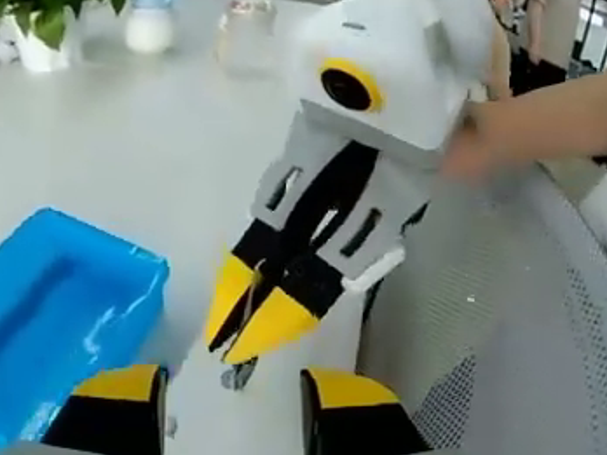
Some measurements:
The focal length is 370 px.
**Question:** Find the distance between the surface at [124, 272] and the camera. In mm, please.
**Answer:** 241

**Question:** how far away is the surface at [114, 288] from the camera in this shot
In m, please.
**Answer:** 0.254

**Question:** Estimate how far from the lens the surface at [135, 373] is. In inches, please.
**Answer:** 3.7

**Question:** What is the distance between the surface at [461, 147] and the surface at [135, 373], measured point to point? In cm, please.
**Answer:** 18.2

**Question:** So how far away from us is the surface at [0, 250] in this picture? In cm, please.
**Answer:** 20.1

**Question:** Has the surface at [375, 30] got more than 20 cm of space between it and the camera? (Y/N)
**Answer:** N

